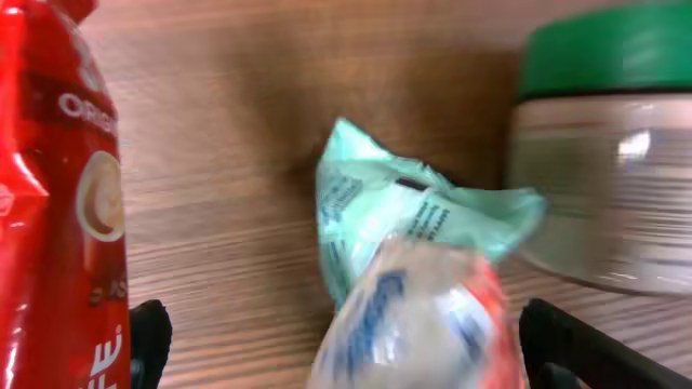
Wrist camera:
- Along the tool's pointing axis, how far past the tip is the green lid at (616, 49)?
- 1.1 in
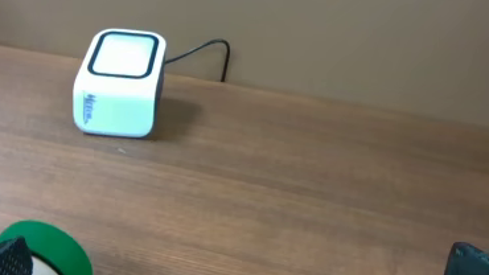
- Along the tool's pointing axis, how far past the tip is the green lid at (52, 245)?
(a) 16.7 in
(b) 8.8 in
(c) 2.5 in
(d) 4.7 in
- d
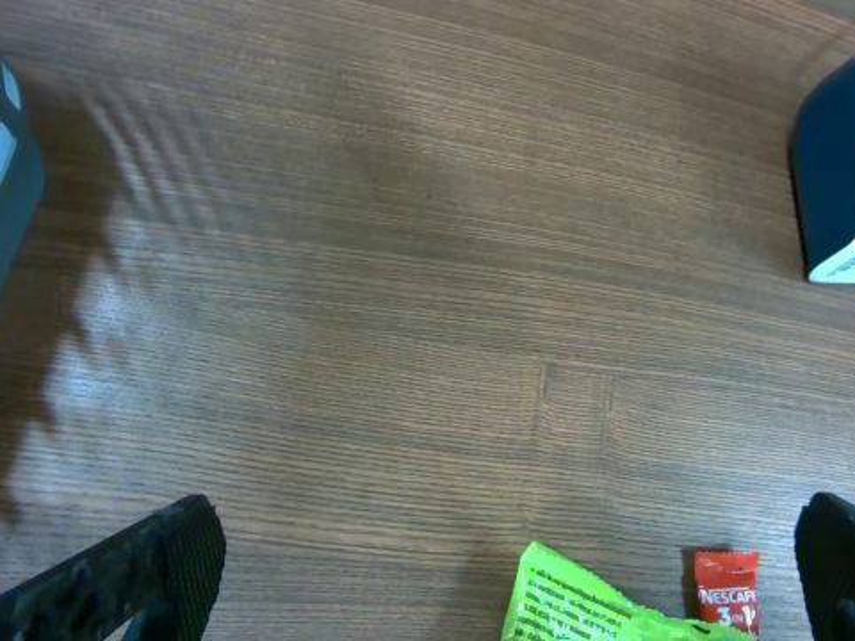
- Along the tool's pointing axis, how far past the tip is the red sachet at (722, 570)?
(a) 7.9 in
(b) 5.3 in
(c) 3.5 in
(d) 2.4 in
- b
